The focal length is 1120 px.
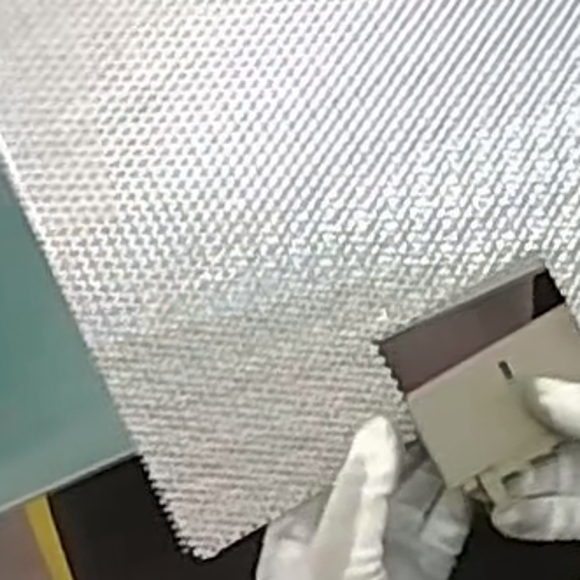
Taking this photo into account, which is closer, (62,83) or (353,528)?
(353,528)

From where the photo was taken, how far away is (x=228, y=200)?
0.47 metres

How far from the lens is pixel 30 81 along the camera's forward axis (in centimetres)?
46.9

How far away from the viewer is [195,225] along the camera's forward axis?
464mm

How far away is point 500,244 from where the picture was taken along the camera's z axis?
1.456ft

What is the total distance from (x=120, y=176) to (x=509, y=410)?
0.606 feet

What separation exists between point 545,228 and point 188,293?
146mm

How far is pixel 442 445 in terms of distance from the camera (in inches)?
17.63

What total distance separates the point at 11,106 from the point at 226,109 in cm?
8.6

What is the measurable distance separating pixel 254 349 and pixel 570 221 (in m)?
0.14

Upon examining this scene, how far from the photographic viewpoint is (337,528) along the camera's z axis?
42.7 cm

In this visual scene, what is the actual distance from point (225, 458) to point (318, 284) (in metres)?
0.08

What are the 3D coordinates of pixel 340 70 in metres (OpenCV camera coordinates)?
(0.021, -0.092, 0.465)

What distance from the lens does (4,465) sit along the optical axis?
3.903 ft

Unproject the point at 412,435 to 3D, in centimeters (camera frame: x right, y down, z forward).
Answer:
(4.9, 5.7, 44.6)

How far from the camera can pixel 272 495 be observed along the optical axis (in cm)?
45.2

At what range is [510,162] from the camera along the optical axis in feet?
1.47

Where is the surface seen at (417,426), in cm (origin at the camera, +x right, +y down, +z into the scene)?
(5.1, 5.4, 44.6)

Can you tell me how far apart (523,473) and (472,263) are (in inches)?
3.59
